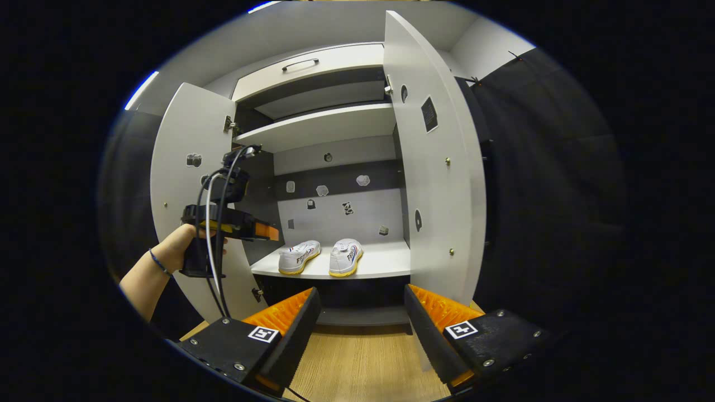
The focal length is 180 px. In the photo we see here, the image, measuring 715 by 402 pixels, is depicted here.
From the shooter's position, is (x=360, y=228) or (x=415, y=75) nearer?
(x=415, y=75)

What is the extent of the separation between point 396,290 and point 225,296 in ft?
1.91

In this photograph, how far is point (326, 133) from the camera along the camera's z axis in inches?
21.99

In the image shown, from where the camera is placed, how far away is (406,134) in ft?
0.98

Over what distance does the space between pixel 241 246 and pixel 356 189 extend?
1.549 feet

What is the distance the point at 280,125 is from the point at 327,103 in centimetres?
28.7

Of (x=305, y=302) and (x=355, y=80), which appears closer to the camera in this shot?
(x=305, y=302)

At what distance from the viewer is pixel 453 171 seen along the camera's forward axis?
0.477 feet

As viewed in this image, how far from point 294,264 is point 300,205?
33.0 cm

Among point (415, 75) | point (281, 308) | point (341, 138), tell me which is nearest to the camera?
point (281, 308)

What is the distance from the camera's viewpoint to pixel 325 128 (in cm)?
50.9

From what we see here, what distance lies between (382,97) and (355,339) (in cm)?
105.2

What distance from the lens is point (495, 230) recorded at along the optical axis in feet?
2.36

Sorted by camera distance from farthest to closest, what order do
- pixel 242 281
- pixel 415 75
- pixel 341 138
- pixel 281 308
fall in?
1. pixel 341 138
2. pixel 242 281
3. pixel 415 75
4. pixel 281 308

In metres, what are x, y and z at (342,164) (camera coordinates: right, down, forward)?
(-0.062, -0.180, 0.676)

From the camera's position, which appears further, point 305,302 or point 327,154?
point 327,154

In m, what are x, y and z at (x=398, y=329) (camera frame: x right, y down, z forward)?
(0.148, 0.519, 0.492)

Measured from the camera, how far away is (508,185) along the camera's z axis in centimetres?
68.6

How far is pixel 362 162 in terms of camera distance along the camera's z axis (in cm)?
66.8

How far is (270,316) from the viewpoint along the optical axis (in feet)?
0.29

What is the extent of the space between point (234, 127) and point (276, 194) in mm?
375

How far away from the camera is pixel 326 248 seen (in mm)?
636

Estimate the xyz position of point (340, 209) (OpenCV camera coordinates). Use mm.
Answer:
(-71, 19, 691)
